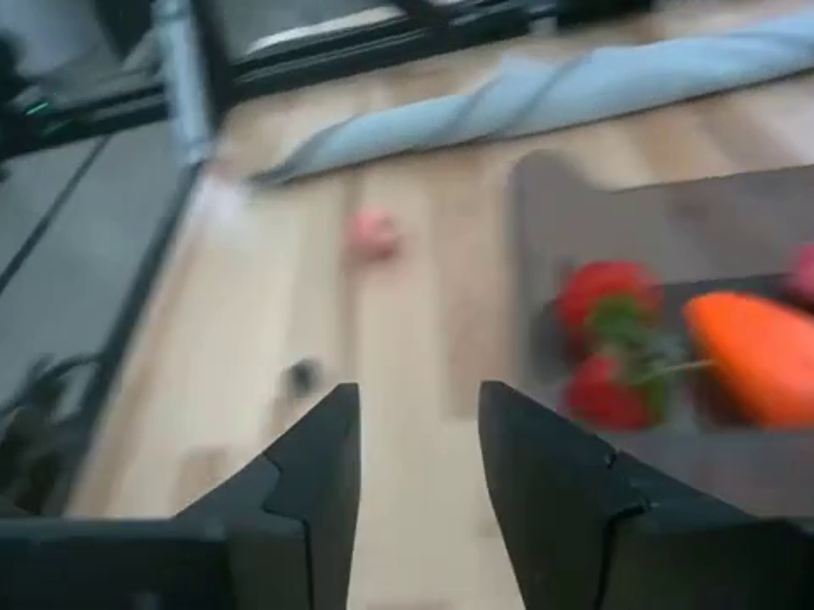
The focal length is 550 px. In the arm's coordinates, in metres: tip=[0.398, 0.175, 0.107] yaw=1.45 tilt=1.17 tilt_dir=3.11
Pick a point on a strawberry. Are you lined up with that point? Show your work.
Strawberry: at (609, 297)
Going straight down, the gripper lands at: (471, 602)
Offset right in the image ≈ 0.073 m
Offset up in the image ≈ 0.099 m
Image right, in the arm's axes = (cos(yaw), sin(yaw)) = (cos(1.45), sin(1.45)) = (0.121, 0.993)
Image up, in the arm's axes = (-sin(yaw), cos(yaw)) = (-0.993, 0.121)
Move = offset right * image right + offset up * image up = 0.073 * (0.121, 0.993) + 0.099 * (-0.993, 0.121) = (-0.089, 0.084) m
Target = tip + move = (0.398, 0.175) + (-0.089, 0.084) = (0.309, 0.259) m
Distance to move = sqrt((-0.089)^2 + 0.084^2) = 0.122 m
Lined up (within 0.02 m)? 0.122 >= 0.02, so no
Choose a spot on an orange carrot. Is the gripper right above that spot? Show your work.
Orange carrot: at (801, 371)
Going straight down, the gripper lands at: (471, 602)
Offset right in the image ≈ 0.121 m
Offset up in the image ≈ 0.051 m
Image right, in the arm's axes = (cos(yaw), sin(yaw)) = (cos(1.45), sin(1.45)) = (0.121, 0.993)
Image up, in the arm's axes = (-sin(yaw), cos(yaw)) = (-0.993, 0.121)
Move = offset right * image right + offset up * image up = 0.121 * (0.121, 0.993) + 0.051 * (-0.993, 0.121) = (-0.036, 0.126) m
Target = tip + move = (0.398, 0.175) + (-0.036, 0.126) = (0.362, 0.301) m
Distance to move = sqrt((-0.036)^2 + 0.126^2) = 0.131 m
Lined up (within 0.02 m)? 0.131 >= 0.02, so no
